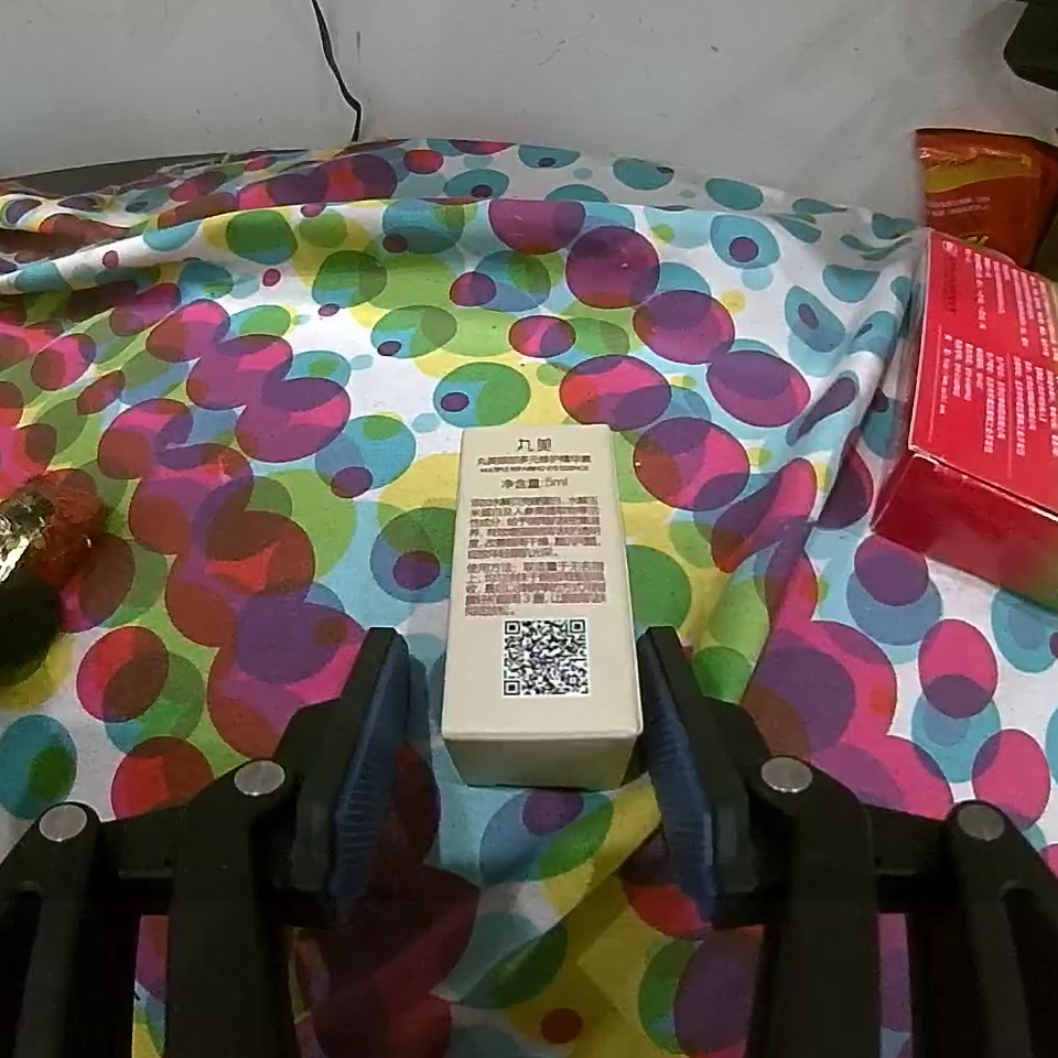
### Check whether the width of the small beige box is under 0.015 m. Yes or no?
no

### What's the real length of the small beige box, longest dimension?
Somewhere around 0.064 m.

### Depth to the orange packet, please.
0.215 m from the camera.

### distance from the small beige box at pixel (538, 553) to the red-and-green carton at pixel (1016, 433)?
Somewhere around 0.117 m.

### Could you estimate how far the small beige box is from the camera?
The depth is 0.109 m.

